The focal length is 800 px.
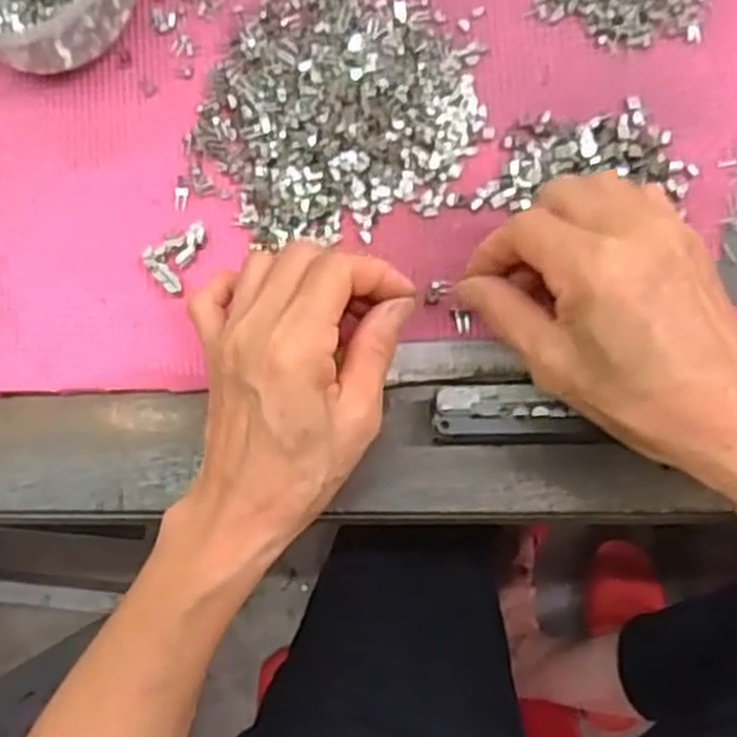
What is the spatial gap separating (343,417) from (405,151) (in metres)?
0.144

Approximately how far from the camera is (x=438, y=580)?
1.935 feet

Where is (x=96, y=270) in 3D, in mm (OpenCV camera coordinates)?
(-135, -47, 389)

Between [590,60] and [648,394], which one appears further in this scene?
[590,60]

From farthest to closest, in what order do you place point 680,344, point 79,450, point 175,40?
point 175,40, point 79,450, point 680,344

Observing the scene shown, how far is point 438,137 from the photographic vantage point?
1.310 ft

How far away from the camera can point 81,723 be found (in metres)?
0.307

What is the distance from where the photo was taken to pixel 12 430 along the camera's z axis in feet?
1.238

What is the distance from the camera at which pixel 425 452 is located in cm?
38.1

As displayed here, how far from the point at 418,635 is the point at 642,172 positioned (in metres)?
0.341

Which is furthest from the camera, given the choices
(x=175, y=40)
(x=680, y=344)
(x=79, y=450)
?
(x=175, y=40)

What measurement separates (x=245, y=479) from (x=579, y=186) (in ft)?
0.572

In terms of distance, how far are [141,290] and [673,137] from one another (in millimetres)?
254

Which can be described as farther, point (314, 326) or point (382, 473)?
point (382, 473)

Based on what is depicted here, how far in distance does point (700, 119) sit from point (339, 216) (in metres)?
0.168

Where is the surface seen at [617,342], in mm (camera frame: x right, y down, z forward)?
(84, -7, 295)

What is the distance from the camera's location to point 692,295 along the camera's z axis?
0.988 feet

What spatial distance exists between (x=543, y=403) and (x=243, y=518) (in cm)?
13.6

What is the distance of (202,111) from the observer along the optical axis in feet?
1.330

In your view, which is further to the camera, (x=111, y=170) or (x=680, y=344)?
(x=111, y=170)

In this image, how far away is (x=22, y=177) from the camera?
40.2cm

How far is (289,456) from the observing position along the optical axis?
0.310 meters

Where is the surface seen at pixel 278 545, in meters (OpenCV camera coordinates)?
(-0.037, 0.072, 0.315)
